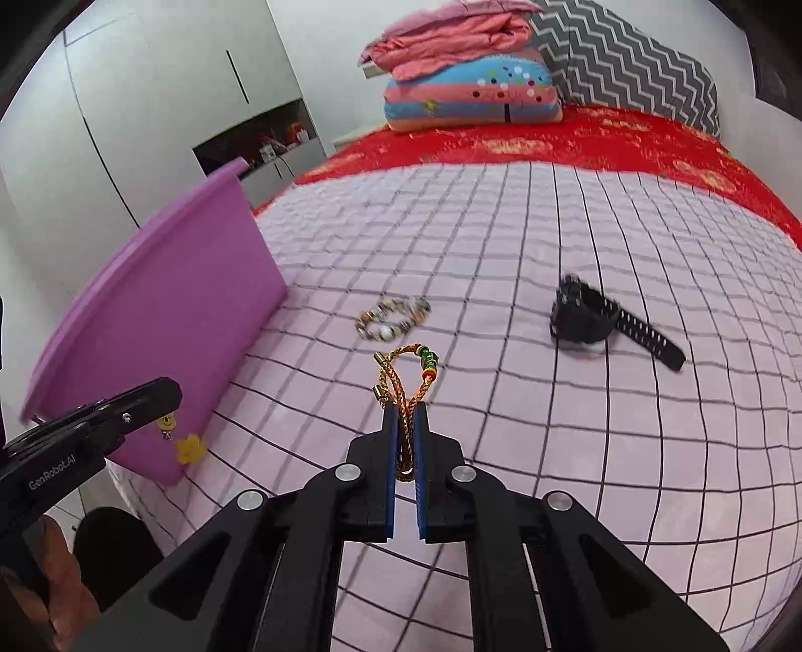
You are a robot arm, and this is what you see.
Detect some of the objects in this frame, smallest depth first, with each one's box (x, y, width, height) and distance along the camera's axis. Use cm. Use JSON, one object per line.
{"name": "black wristwatch", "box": [550, 275, 136, 96], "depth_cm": 21.2}
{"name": "beaded bracelet", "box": [355, 296, 76, 46], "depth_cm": 31.4}

